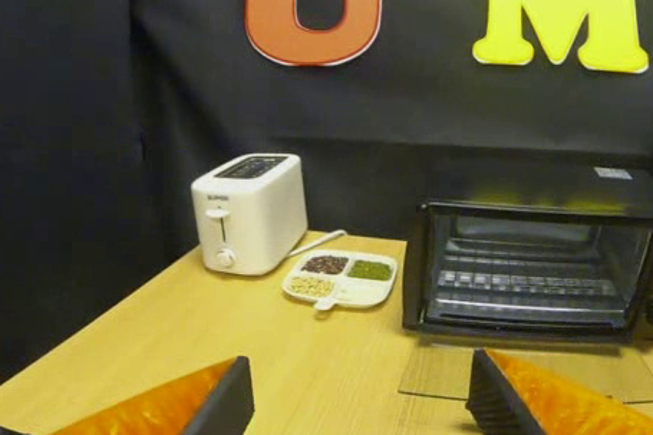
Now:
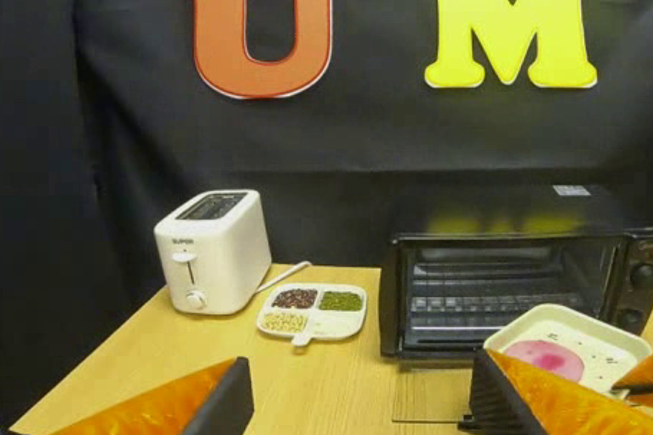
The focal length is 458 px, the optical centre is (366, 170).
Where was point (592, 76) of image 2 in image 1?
[643, 61]
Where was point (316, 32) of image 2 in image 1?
[366, 3]
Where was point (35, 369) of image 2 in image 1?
[60, 320]
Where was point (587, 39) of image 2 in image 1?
[639, 24]
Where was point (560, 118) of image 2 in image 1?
[609, 101]
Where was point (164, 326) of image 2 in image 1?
[192, 284]
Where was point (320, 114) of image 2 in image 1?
[367, 84]
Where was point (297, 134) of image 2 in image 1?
[343, 102]
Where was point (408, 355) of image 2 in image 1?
[429, 328]
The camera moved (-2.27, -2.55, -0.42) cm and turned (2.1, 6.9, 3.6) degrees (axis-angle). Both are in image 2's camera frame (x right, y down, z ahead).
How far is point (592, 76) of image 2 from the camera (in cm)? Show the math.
Match in image 1: (643, 61)
Lens distortion: too large to triangulate
Depth by eye ≈ 75.8 cm
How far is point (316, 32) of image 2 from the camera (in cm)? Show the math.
Match in image 1: (366, 3)
Lens distortion: too large to triangulate
Depth by eye ≈ 75.8 cm
